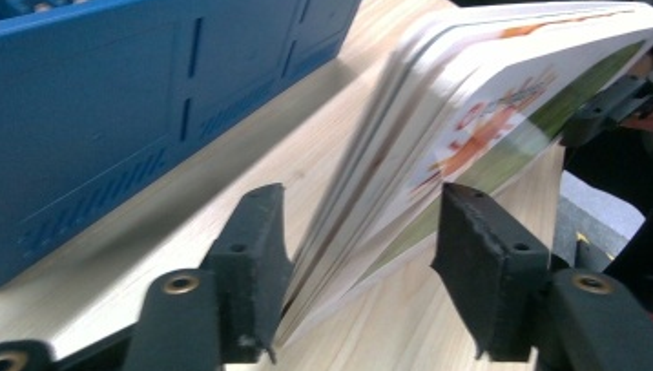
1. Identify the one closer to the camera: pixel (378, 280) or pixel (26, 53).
pixel (26, 53)
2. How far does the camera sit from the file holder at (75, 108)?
109 mm
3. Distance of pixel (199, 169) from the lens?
190 mm
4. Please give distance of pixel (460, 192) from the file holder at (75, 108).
106 mm
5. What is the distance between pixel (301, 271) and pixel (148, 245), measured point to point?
87 mm
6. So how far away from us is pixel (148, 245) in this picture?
157 mm
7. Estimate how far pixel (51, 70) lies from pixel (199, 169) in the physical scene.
97 mm
